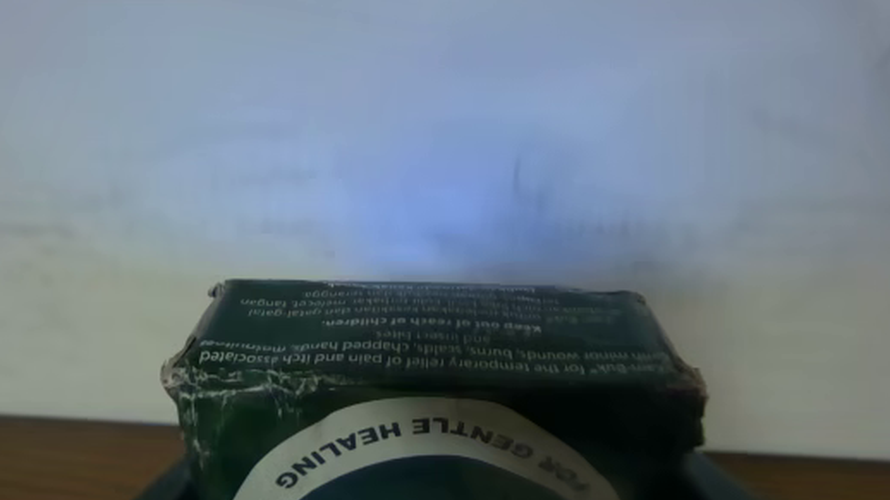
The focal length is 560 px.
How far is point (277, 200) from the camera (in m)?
0.185
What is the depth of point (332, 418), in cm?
6.3
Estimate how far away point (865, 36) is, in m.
0.129
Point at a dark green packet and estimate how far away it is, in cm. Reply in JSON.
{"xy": [442, 428], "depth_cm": 6.4}
